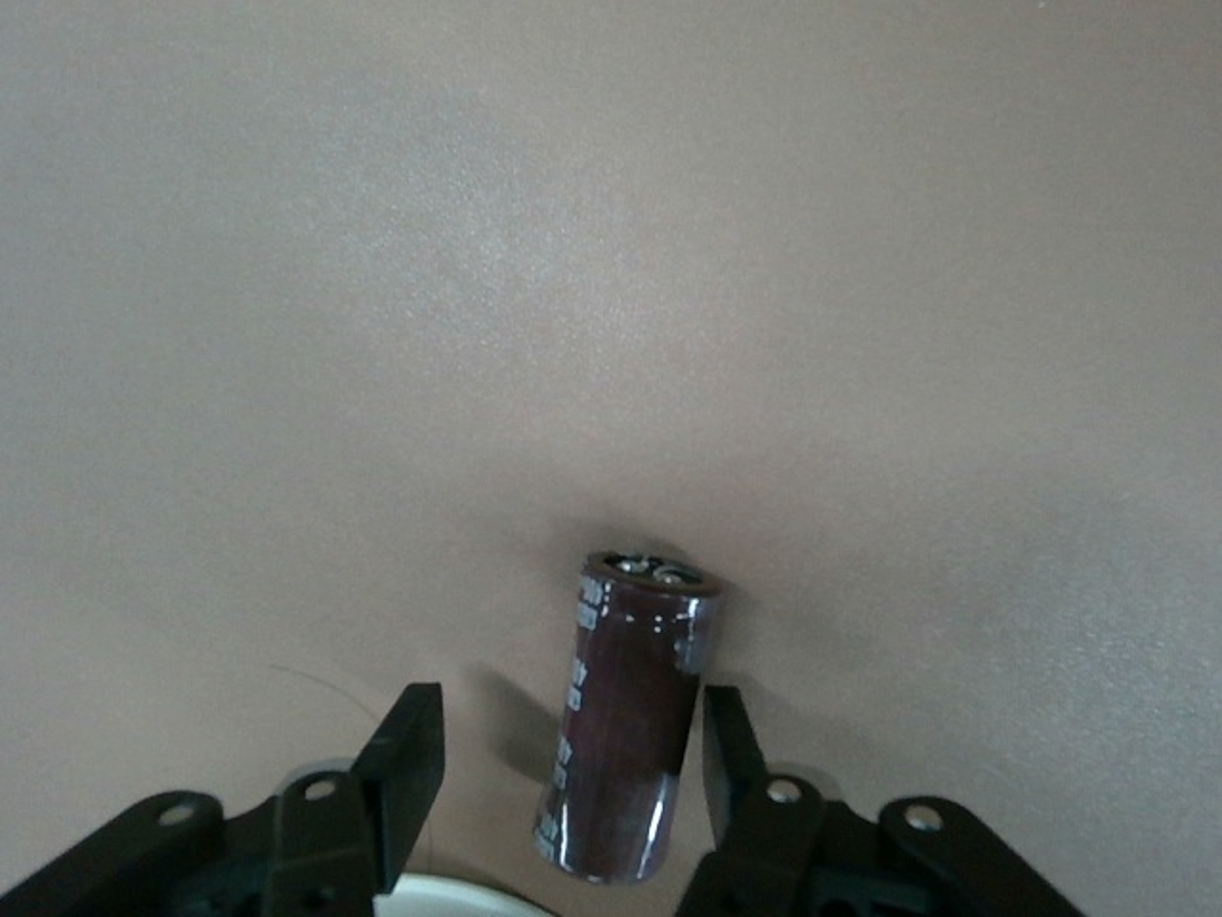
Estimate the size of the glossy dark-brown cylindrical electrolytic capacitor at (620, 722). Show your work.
True span ≈ 6.5 cm
Edges: (587, 877), (657, 558)
Span in pixels = √((657 − 587)² + (877 − 558)²) = 327 px
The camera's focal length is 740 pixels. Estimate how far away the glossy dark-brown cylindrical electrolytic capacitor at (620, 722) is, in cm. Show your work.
Depth = focal length × true span / span in pixels = 740 × 6.5 / 327 = 14.7 cm
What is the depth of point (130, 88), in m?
0.175
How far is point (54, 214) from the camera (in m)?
0.179
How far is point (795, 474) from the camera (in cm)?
16.1
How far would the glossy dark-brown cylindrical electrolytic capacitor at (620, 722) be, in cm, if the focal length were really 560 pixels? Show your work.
Depth = focal length × true span / span in pixels = 560 × 6.5 / 327 = 11.1 cm
